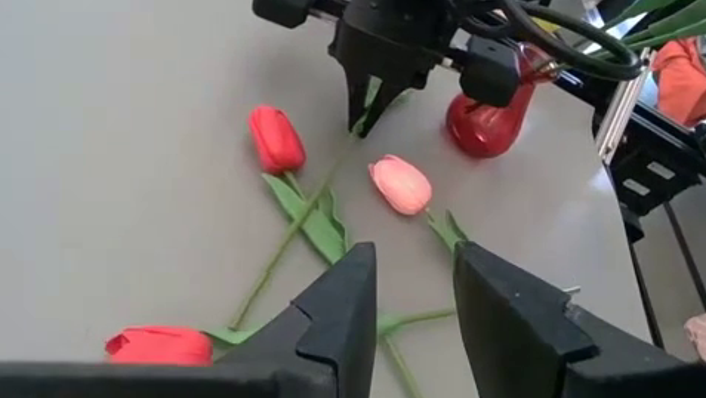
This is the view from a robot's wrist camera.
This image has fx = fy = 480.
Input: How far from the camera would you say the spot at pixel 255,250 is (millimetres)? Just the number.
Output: 283
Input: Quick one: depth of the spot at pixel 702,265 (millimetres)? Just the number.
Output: 2237
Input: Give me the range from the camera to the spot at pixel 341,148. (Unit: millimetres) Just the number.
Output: 363
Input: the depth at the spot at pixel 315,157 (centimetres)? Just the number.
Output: 34.6
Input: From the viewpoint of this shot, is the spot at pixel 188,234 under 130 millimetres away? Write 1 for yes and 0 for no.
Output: 0
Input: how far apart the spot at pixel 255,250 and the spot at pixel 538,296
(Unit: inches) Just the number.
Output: 8.8
